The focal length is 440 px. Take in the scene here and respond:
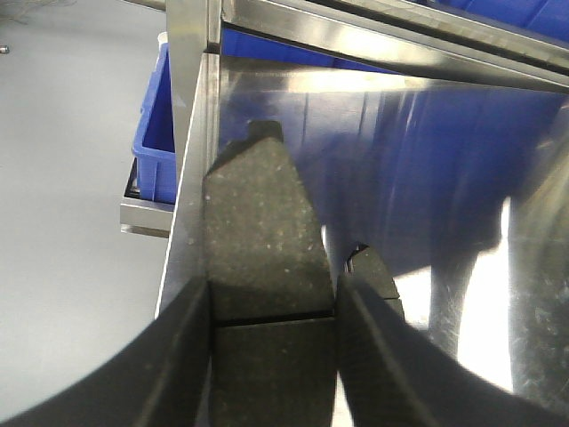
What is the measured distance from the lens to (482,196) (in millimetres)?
453

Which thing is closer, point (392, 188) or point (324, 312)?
point (324, 312)

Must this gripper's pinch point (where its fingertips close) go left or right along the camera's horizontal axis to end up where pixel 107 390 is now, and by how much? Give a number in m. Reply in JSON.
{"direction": "left", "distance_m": 0.026}

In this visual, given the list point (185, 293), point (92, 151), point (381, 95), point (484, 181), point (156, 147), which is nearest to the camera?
point (185, 293)

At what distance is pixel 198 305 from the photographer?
0.324ft

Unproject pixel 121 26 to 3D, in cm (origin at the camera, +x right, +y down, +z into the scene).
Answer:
(-65.5, -72.0, 189.8)

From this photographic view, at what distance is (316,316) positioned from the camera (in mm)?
113

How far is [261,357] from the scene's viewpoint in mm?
114

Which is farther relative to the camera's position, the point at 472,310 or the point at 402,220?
the point at 402,220

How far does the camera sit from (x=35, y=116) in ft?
4.93

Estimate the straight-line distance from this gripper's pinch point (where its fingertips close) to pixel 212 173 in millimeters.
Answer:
42

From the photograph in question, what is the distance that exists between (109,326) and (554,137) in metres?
1.02

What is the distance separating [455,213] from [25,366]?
1.02 metres

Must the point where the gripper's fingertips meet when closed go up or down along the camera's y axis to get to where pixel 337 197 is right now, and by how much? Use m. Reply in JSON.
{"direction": "up", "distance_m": 0.027}

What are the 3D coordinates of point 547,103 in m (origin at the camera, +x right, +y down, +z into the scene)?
(0.358, -0.119, 0.581)

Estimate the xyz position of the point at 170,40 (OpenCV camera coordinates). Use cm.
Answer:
(-12.7, -18.9, 54.2)

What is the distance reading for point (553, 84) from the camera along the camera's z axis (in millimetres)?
611

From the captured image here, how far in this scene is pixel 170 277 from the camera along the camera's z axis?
346 millimetres

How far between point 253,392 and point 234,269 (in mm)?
34

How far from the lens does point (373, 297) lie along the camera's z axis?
101 millimetres

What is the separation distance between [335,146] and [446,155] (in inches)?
4.96

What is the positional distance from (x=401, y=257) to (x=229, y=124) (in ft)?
0.73

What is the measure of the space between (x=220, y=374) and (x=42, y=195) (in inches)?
53.89

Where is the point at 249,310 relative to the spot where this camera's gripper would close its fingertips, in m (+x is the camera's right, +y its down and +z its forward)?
(-0.007, 0.000, -0.008)

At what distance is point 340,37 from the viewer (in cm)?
55.6

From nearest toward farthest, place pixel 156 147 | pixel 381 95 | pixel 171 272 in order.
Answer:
pixel 171 272 < pixel 381 95 < pixel 156 147

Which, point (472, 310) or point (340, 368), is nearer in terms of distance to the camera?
point (340, 368)
